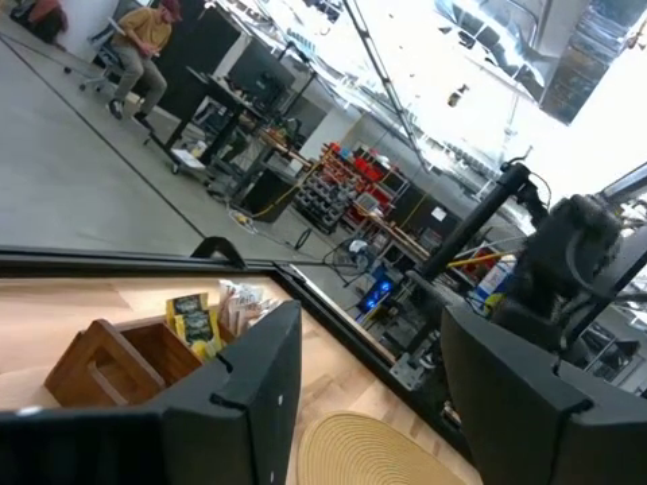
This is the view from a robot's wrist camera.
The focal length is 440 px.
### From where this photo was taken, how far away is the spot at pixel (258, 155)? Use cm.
The spot at pixel (258, 155) sits about 410.9 centimetres away.

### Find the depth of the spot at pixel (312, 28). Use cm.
462.2 centimetres or so.

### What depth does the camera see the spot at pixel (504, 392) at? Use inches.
2.9 inches or so.

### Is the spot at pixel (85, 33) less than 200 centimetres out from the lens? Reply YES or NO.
NO

